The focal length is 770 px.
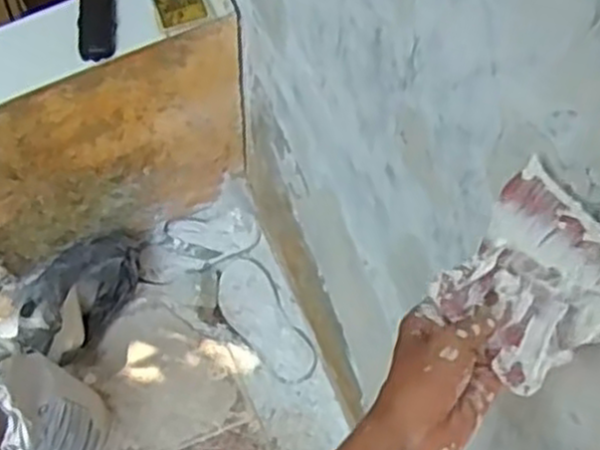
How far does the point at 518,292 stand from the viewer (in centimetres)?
49.0

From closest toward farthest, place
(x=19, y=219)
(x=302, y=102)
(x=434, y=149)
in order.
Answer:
1. (x=434, y=149)
2. (x=302, y=102)
3. (x=19, y=219)

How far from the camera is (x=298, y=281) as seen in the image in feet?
4.834

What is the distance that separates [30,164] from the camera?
1.226 m

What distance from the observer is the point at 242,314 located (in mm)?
1560

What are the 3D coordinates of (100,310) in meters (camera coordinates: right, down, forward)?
(-0.405, 0.172, 1.522)

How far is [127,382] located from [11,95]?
65.8 cm

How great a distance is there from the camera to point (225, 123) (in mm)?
1378

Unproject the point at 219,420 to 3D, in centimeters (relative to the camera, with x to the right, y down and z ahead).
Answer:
(-15.8, 38.1, 147.8)

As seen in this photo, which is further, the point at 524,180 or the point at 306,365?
the point at 306,365

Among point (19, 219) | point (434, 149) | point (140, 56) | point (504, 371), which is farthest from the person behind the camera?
point (19, 219)

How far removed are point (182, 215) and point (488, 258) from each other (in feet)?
3.818

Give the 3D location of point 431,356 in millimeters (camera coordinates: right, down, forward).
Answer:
(78, 79, 465)

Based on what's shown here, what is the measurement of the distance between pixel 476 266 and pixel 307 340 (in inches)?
40.17

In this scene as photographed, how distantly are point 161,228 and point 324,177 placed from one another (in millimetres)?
640

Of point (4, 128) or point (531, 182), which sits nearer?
point (531, 182)

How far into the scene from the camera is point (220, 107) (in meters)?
1.325

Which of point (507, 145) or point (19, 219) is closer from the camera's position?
point (507, 145)

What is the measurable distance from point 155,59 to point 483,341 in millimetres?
784

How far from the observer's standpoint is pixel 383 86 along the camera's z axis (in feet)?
2.418

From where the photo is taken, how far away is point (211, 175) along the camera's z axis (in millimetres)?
1533

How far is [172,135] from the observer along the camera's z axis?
4.381 feet

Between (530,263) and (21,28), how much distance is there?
2.876 ft
